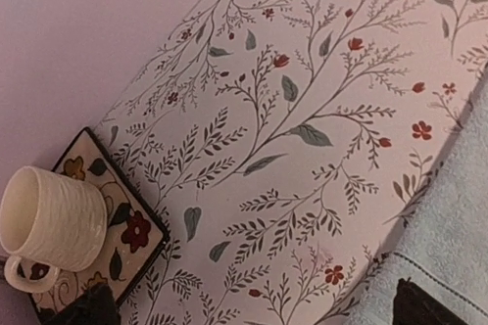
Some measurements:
what sideways move puts the gripper in line with the cream mug?
My estimate is 181 mm left.
How far must the end effector move forward until its tips are level with the towel at <484, 244>?
74 mm or so.
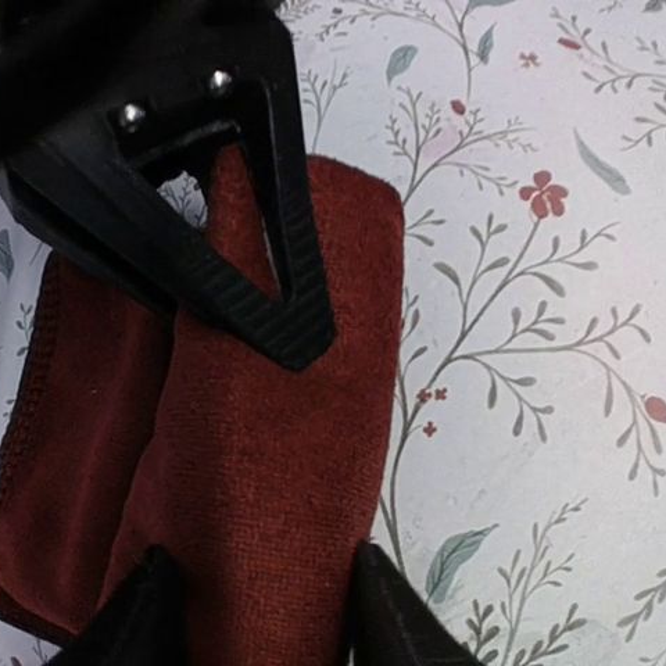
what sideways move puts the gripper in line with the towel at <179, 443>?
My estimate is 17 mm left.
How far must the end effector move forward until its tips are level with the towel at <179, 443>?
9 mm or so.
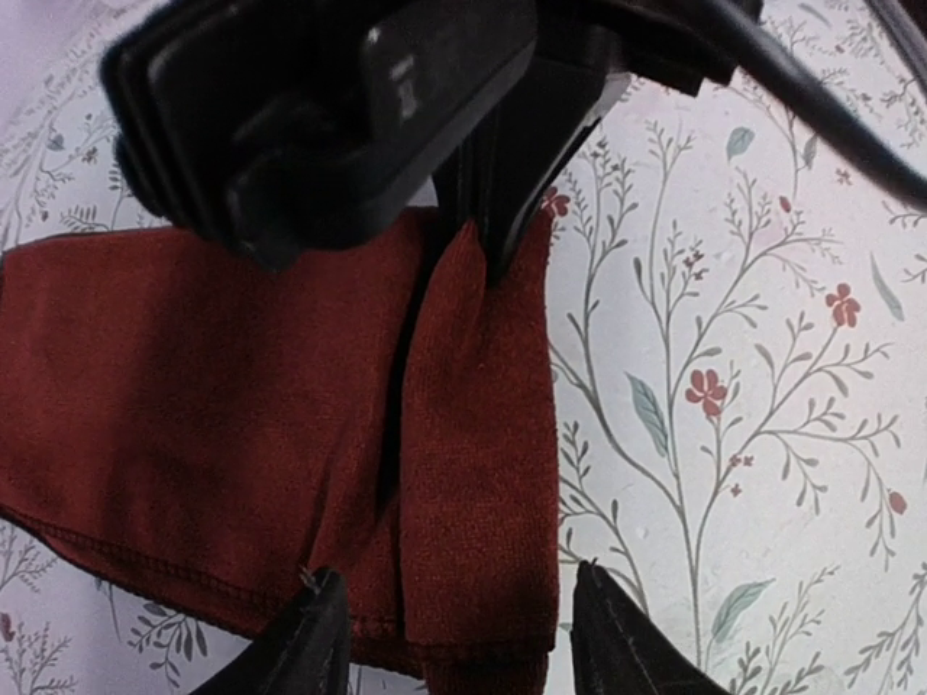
what sideways move puts the gripper in line with the red towel at <197, 420>?
My estimate is 90 mm left.
How far must the end effector move forward until its tips are level with the red towel at <197, 420>?
63 mm or so.
